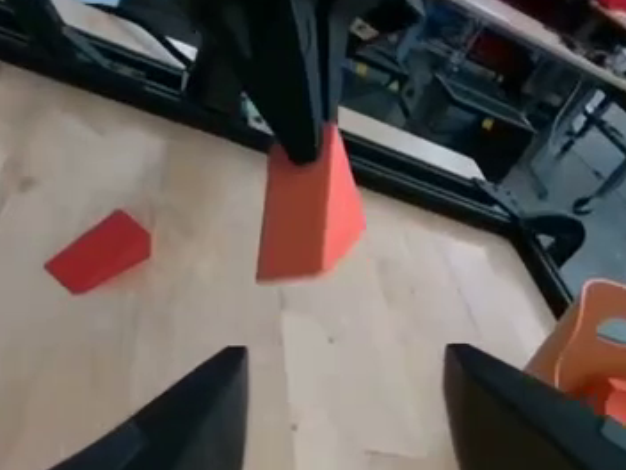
- Has the wedge at (308,212) got more than 0.41 m of space between it and the camera? Yes or no?
- No
- Next, the distance between point (43,453) and the wedge at (308,212). Use meters. No need to be exact.
- 0.17 m
- how far away is point (160,77) from point (452,467)
Use meters. No need to be exact.
- 0.42 m
- I want to know how far point (525,75) is from the camera. Use meters. No need to be exact.
- 4.31 m
